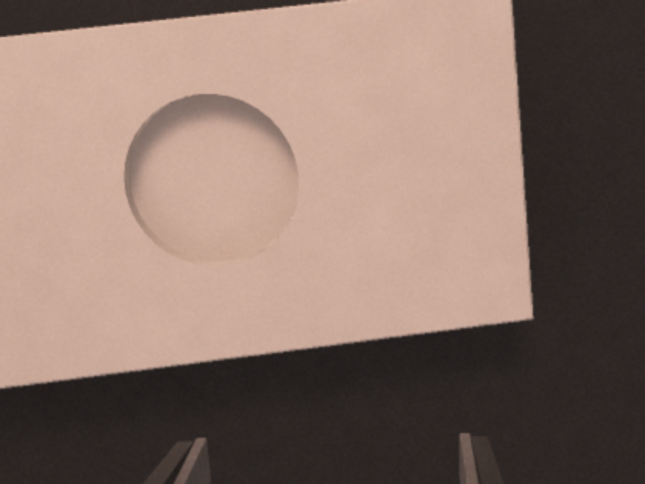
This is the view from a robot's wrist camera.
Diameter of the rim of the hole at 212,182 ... 3.3 centimetres
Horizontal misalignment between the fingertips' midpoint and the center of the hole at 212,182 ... 3.7 centimetres
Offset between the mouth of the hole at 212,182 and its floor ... 0.4 centimetres
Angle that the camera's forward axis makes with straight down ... 11 degrees
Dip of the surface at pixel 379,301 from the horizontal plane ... 0 degrees
